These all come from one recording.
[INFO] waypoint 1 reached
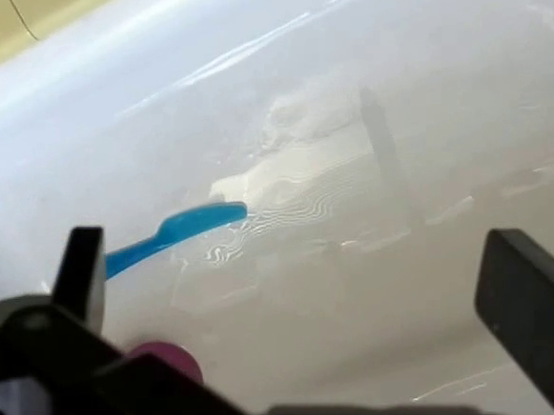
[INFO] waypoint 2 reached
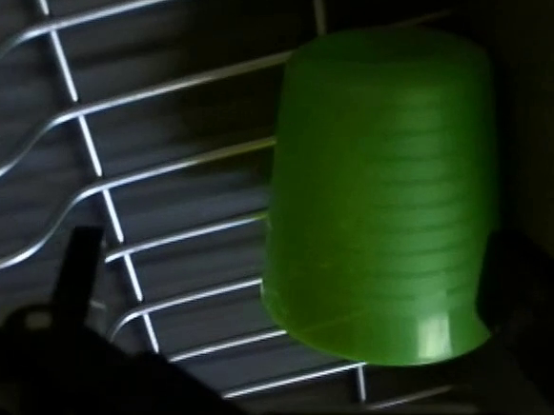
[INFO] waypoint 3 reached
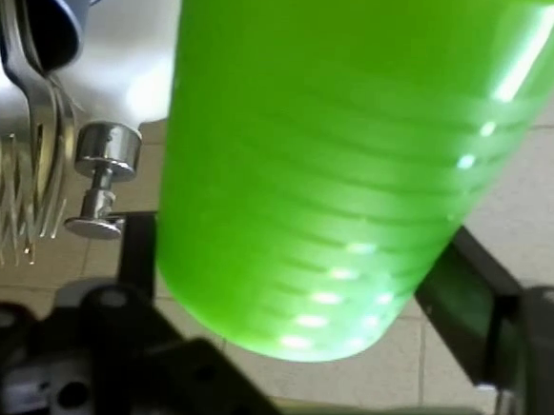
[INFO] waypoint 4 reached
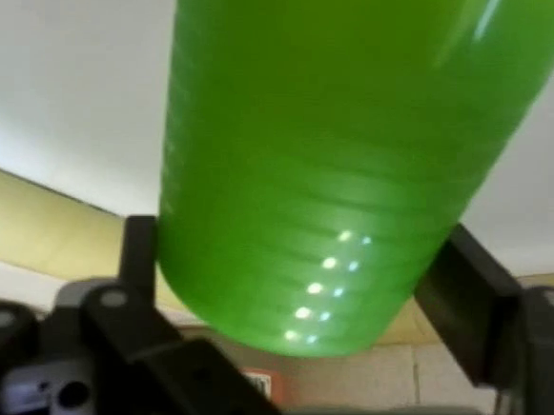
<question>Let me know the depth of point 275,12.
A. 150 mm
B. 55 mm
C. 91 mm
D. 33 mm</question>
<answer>C.</answer>
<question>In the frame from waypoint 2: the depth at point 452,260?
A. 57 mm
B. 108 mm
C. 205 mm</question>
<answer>C.</answer>
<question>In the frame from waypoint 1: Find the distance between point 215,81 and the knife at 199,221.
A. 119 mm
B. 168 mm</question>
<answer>A.</answer>
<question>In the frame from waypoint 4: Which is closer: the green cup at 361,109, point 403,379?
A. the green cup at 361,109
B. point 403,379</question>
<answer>A.</answer>
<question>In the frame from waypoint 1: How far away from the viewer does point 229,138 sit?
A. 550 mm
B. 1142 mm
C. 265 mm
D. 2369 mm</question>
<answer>A.</answer>
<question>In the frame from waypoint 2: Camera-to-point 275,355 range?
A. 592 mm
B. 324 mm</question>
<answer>B.</answer>
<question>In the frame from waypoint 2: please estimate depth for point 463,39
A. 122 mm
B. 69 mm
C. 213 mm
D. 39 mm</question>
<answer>C.</answer>
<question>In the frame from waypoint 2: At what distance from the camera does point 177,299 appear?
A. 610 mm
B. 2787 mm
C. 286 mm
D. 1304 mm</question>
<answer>C.</answer>
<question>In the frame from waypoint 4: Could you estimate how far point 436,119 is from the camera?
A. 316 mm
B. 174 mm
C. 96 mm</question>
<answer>C.</answer>
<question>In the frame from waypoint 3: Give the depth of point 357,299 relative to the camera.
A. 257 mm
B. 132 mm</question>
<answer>B.</answer>
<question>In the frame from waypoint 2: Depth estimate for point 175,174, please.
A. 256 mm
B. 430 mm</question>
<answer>A.</answer>
